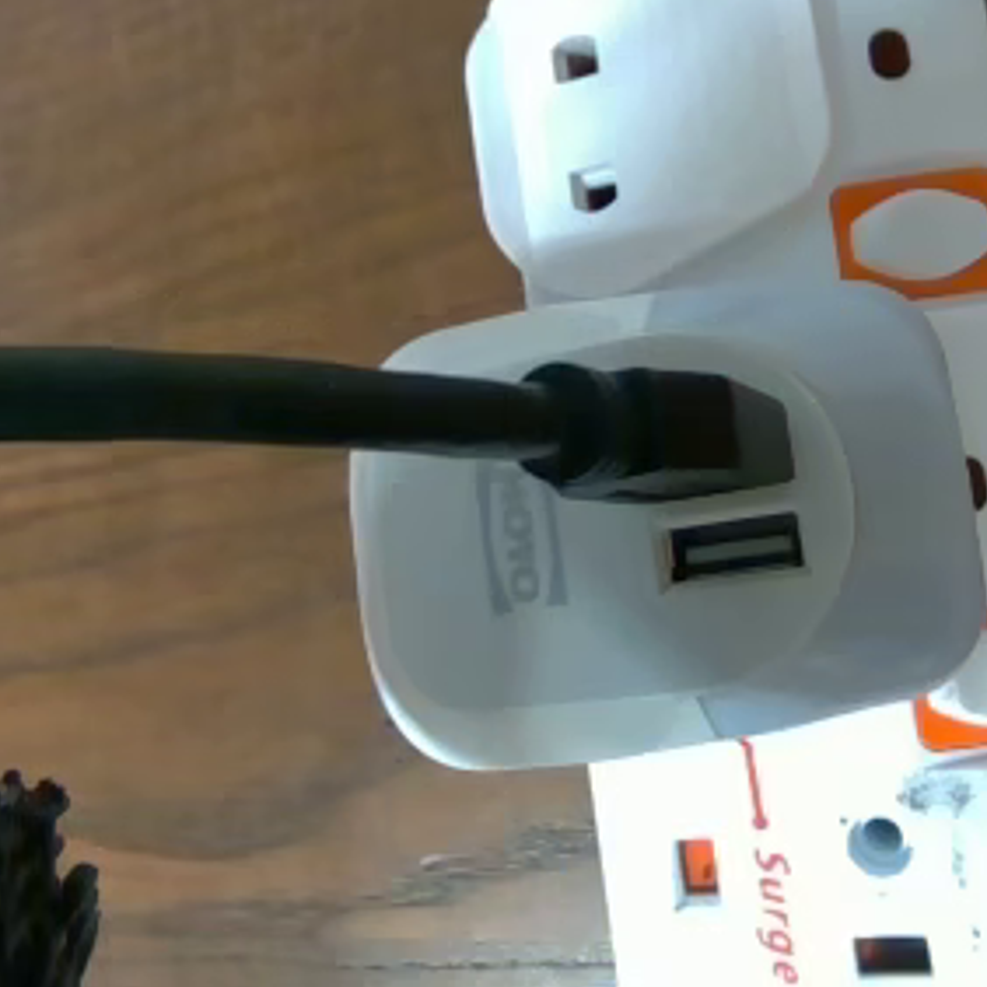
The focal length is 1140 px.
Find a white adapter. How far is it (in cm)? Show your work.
Pixel: (596, 631)
Edge pixels: (359, 566), (964, 474)
Size in pixels = sqrt((964 - 359)^2 + (566 - 474)^2) = 612 px
True size ≈ 6.4 cm
Distance = focal length * true size / size in pixels = 1140 * 6.4 / 612 = 11.9 cm
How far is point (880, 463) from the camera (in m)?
0.109
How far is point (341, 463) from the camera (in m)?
0.194
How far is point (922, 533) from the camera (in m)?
0.109
